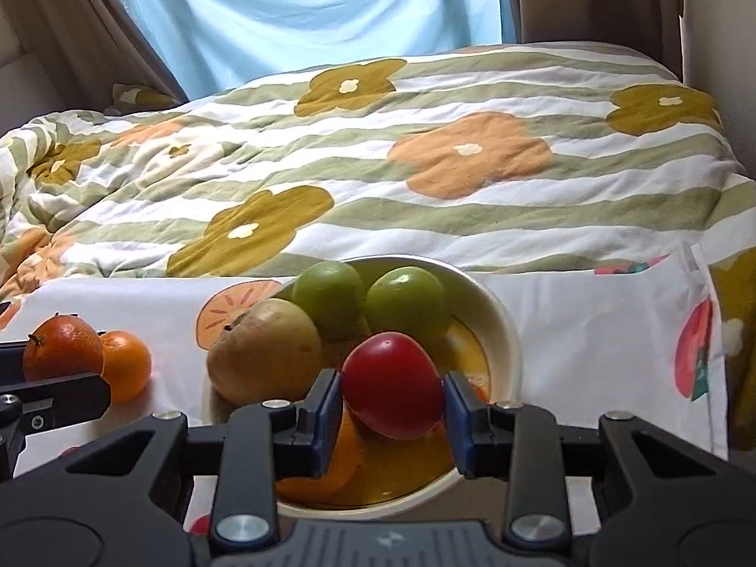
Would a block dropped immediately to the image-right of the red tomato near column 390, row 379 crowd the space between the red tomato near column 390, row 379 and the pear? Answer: no
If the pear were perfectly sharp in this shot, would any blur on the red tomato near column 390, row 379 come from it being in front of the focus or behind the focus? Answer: in front of the focus
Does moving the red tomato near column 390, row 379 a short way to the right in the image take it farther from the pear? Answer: yes
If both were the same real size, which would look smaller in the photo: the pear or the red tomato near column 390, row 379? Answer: the pear
